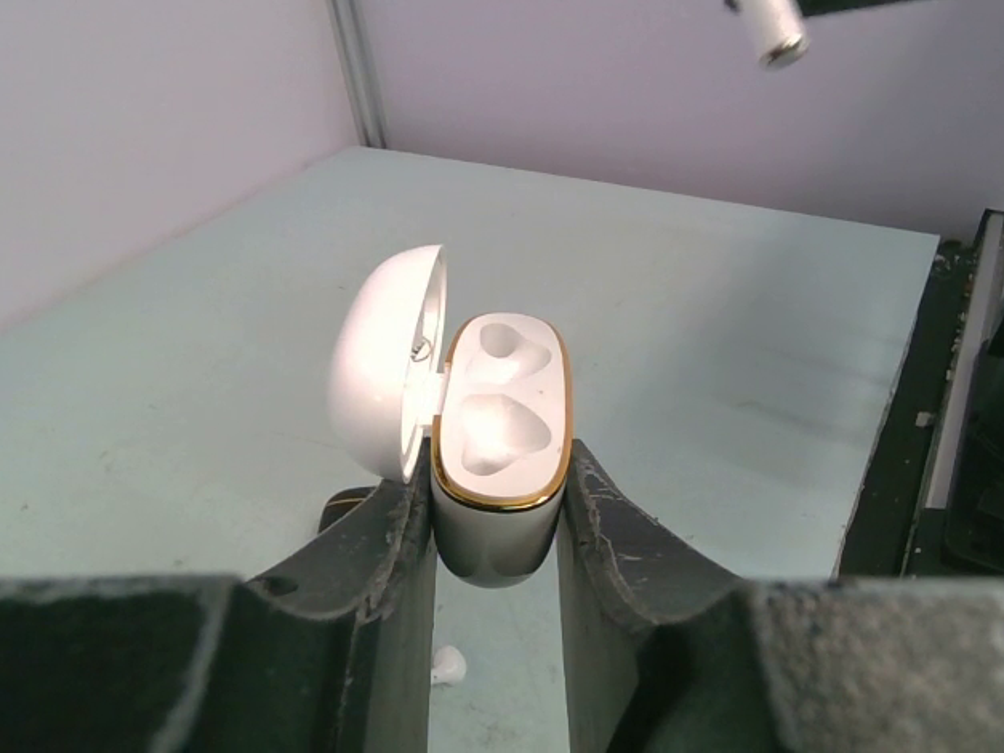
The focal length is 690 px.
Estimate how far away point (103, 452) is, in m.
0.481
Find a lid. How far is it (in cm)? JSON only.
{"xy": [383, 372], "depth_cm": 10.0}
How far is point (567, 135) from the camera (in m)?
0.788
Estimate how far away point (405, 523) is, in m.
0.095
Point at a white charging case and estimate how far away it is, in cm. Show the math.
Location: (485, 399)
Opposite edges: (362, 287), (558, 513)
Size in pixels = √((558 − 362)² + (513 − 287)²) = 299 px
True size ≈ 4.9 cm
Depth = focal length × true size / size in pixels = 690 × 4.9 / 299 = 11.3 cm
